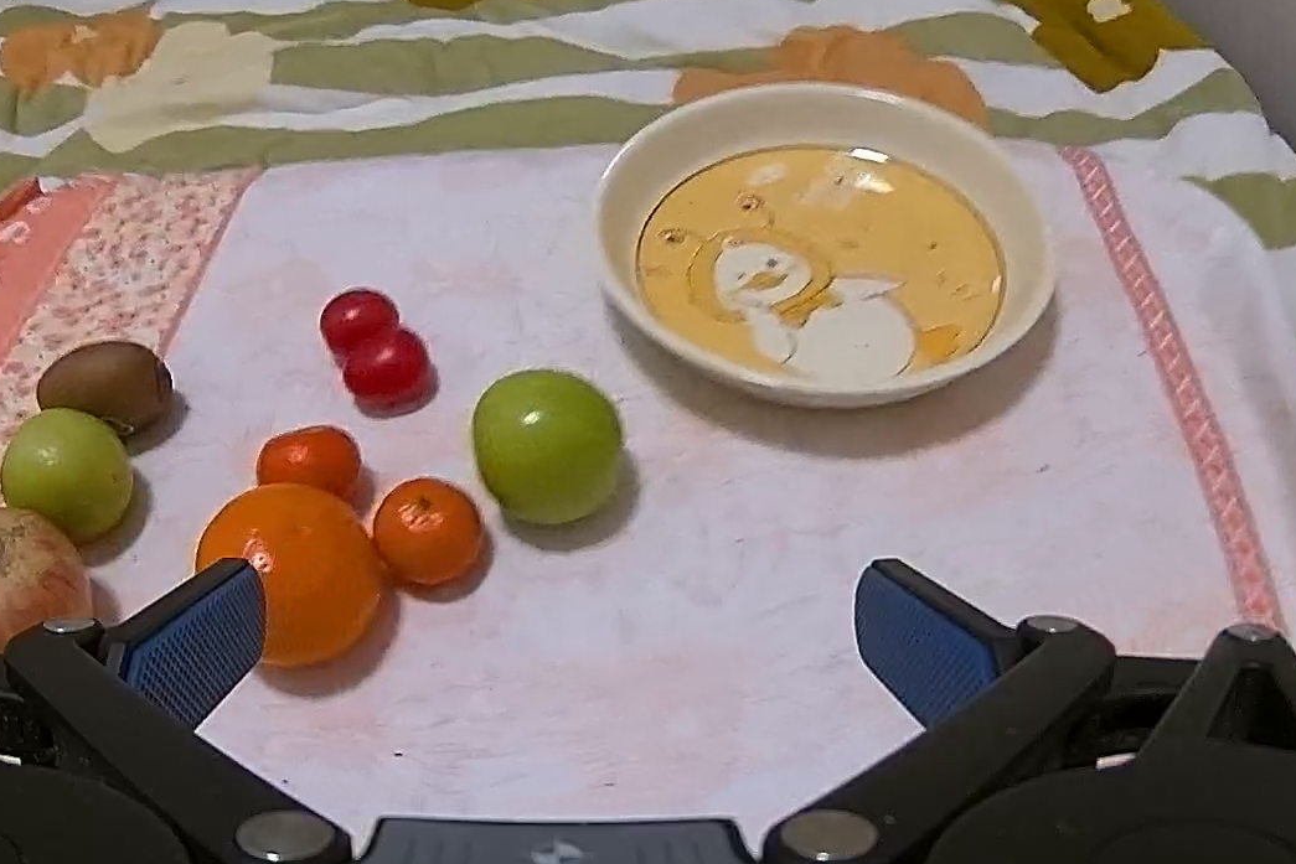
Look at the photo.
If the image were flipped top to bottom before planning, on which side, left or right, would the red tomato @ [356, 316] appear?
Answer:
Left.
Seen from the camera, does reaching the green apple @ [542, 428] from its right put the hand between the large orange @ [315, 562] and the green apple?
Answer:
No.
